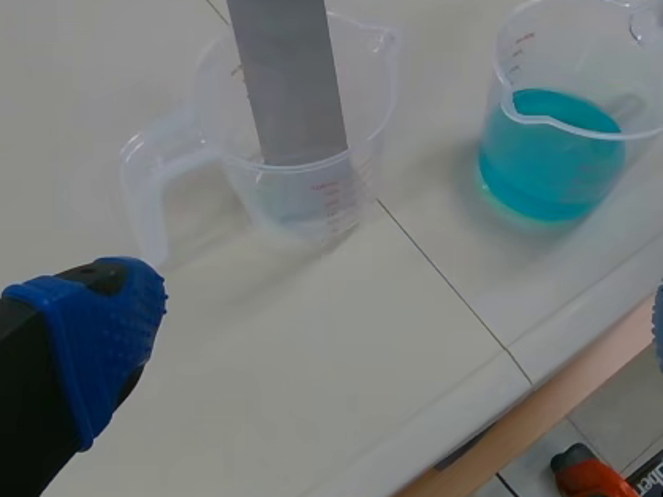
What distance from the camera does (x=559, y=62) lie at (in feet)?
1.105

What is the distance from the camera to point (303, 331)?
12.33 inches

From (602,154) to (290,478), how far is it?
205mm

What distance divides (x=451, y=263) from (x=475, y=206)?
0.129 feet

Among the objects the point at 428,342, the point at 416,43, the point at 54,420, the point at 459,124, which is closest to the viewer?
the point at 54,420

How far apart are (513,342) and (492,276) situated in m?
0.038

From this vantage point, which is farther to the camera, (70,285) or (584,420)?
(584,420)

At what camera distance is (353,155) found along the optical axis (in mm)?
295

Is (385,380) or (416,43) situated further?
(416,43)

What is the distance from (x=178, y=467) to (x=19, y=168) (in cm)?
20.1

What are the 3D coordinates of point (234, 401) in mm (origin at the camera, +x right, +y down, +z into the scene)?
(-46, 73, 297)

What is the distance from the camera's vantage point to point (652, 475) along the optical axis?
46.9 cm

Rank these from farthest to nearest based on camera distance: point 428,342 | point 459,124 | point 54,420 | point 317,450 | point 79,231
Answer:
1. point 459,124
2. point 79,231
3. point 428,342
4. point 317,450
5. point 54,420

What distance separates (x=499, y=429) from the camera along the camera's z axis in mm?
507

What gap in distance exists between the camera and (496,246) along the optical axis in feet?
1.092

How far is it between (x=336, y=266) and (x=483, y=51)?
0.601 ft

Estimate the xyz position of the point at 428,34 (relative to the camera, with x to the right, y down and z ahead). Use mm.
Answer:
(64, -141, 412)

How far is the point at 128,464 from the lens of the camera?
0.931 feet

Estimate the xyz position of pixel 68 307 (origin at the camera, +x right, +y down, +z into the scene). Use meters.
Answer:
(-0.037, 0.008, 0.088)

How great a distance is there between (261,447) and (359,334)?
7.2 centimetres

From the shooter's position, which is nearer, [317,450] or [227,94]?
[317,450]

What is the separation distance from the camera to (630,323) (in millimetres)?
550

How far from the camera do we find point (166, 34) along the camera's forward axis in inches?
16.32
